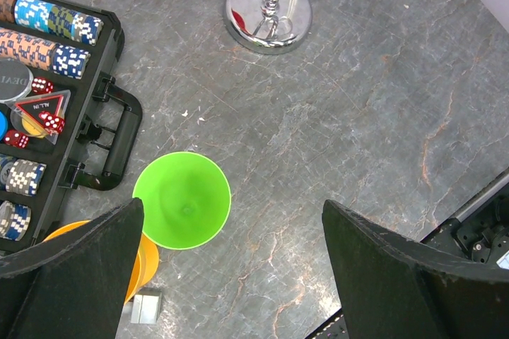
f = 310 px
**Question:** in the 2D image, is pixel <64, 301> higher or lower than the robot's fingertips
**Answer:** Pixel <64, 301> is lower in the 2D image.

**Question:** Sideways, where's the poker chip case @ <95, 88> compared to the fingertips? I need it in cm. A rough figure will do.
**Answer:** 18 centimeters to the left to line up with the poker chip case @ <95, 88>.

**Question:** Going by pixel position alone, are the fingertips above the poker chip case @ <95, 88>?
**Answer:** No.

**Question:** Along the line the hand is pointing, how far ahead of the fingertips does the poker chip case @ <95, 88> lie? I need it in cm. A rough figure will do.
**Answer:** The poker chip case @ <95, 88> is 25 centimeters ahead.

